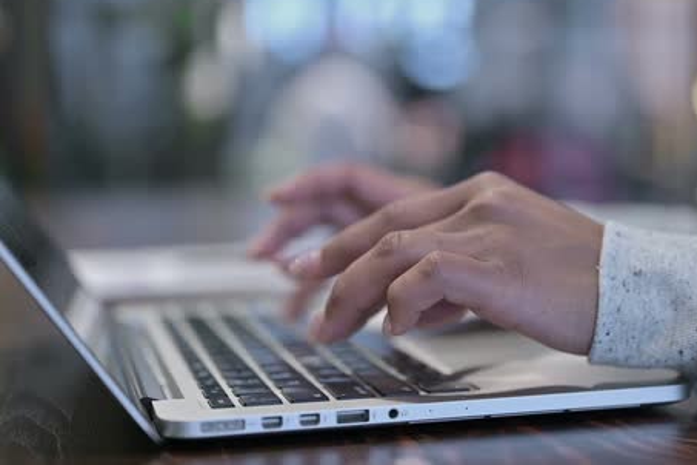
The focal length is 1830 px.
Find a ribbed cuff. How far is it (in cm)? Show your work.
Position in the image: (654, 301)
Edge pixels: (651, 231), (654, 367)
Apparent size = sqrt((654 - 651)^2 + (367 - 231)^2) = 136 px
Actual size ≈ 5.3 cm
Distance from the camera = focal length * actual size / apparent size = 1830 * 5.3 / 136 = 71.3 cm
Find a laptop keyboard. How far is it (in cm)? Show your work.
Position in the image: (311, 359)
Edge pixels: (182, 353), (471, 387)
Apparent size = sqrt((471 - 182)^2 + (387 - 353)^2) = 291 px
Actual size ≈ 12.3 cm
Distance from the camera = focal length * actual size / apparent size = 1830 * 12.3 / 291 = 77.4 cm
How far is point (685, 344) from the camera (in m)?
0.706
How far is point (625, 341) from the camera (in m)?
0.708
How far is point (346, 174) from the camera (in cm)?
102.2
